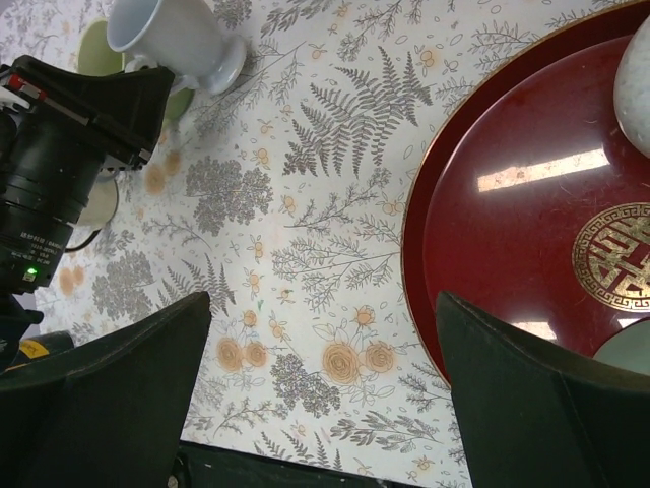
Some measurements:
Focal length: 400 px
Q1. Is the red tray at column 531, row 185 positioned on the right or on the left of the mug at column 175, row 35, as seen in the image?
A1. right

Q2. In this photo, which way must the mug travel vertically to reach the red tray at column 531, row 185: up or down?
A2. down

